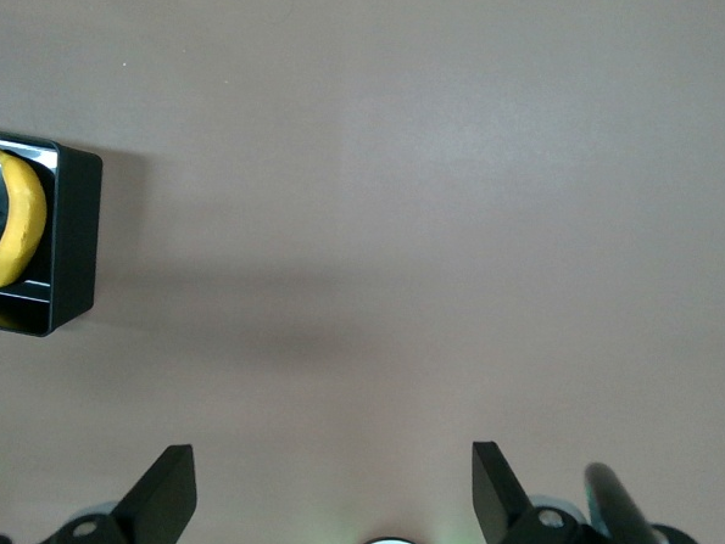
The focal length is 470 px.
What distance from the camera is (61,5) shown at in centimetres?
61.0

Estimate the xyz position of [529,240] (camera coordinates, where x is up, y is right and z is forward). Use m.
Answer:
(0.042, 0.220, 0.620)

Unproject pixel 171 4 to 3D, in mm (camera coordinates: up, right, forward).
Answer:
(341, -244, 601)

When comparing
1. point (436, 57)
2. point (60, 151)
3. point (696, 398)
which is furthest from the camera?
point (696, 398)

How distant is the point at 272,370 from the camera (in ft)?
2.204

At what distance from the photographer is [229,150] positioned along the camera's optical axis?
62.6 cm

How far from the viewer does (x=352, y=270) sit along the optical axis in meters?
0.642

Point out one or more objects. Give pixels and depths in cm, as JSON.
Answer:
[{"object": "banana", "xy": [16, 217], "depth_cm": 58.2}]

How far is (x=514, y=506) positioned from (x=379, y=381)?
56.1 cm

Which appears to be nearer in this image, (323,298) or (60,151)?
(60,151)

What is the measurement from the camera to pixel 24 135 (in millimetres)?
600

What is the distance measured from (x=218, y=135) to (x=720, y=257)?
26.63 inches

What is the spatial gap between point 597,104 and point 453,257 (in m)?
0.261

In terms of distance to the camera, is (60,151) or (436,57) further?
(436,57)

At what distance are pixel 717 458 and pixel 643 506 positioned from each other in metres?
0.122

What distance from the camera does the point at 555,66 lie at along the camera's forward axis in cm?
58.4

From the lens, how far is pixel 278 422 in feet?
2.245

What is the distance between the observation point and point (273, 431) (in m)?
0.687
